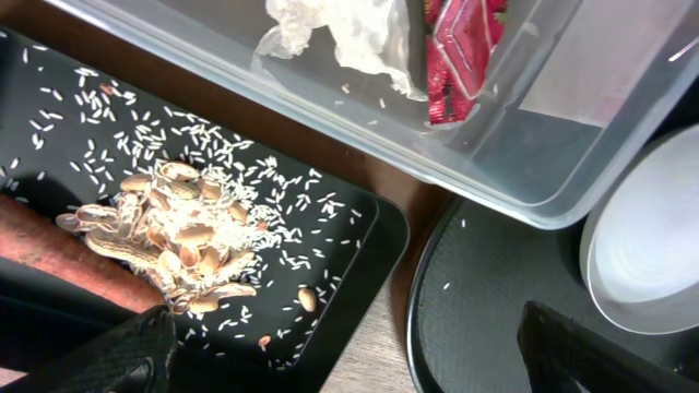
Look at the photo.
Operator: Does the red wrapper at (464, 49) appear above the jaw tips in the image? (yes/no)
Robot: Yes.
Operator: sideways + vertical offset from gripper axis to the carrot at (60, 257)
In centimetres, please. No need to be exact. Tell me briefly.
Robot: You'd move 17 centimetres to the left and 5 centimetres down.
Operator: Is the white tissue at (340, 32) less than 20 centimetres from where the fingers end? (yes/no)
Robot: Yes
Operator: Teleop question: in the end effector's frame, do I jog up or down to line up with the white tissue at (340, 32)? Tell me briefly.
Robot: Move the gripper up.
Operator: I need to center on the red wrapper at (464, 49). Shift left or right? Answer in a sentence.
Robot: The red wrapper at (464, 49) is positioned to the gripper's right.
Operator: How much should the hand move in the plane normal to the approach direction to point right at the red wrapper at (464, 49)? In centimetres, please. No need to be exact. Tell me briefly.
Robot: You'd move 7 centimetres to the right and 6 centimetres up.
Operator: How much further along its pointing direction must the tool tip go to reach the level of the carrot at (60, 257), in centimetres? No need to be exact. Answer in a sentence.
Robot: The approach depth from the fingertips to the carrot at (60, 257) is about 10 centimetres.
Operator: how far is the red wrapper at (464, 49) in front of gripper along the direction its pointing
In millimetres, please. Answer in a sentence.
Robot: The approach-axis offset between the TCP and the red wrapper at (464, 49) is 148 millimetres.
